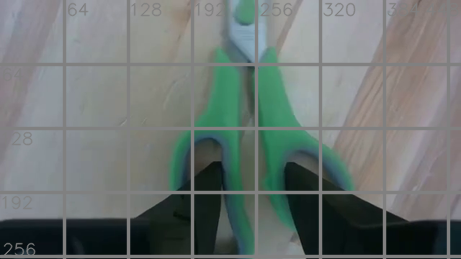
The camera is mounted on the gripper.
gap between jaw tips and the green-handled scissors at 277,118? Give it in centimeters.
3
